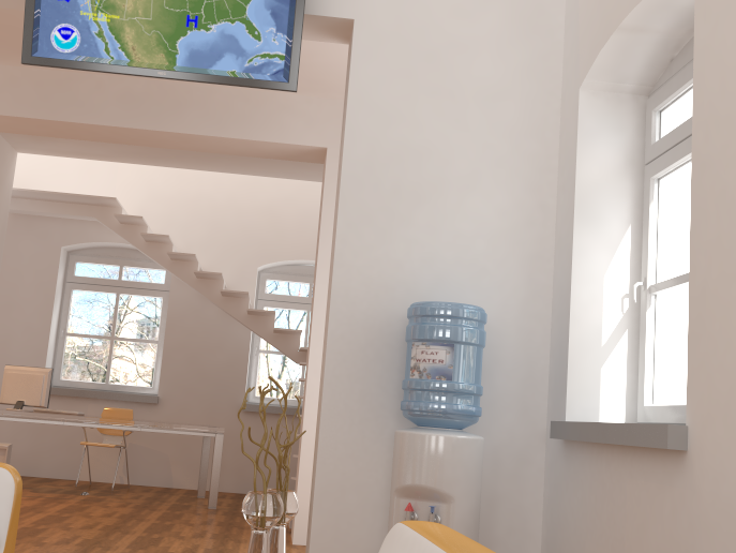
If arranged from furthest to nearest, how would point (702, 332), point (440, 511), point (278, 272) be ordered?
1. point (278, 272)
2. point (440, 511)
3. point (702, 332)

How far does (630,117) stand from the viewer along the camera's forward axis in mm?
4705

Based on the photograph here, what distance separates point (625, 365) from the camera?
14.8 feet

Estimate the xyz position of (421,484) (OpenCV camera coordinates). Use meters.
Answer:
(0.23, 0.92, 4.22)

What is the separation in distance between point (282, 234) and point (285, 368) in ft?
8.45

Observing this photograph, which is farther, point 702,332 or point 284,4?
point 284,4

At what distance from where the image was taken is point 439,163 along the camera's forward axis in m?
4.89

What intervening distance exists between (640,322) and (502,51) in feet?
5.20

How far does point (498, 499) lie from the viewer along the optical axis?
4681 millimetres

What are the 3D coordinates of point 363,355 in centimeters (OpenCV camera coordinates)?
(-2, 39, 471)

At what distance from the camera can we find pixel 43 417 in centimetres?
853

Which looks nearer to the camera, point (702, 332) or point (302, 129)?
point (702, 332)

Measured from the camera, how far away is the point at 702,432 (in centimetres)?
305

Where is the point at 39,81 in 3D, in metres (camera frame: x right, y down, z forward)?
(-2.54, -1.50, 7.22)

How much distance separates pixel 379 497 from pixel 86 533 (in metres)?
2.88

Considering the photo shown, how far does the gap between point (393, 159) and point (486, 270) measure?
2.43 feet

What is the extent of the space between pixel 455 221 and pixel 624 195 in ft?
2.72

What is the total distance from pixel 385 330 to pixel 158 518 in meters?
3.94

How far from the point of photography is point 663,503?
3299mm

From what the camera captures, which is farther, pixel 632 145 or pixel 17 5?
pixel 17 5

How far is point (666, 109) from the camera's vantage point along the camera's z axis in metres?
4.57

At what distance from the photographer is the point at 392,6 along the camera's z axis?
499cm

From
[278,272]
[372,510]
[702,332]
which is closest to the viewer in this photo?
[702,332]
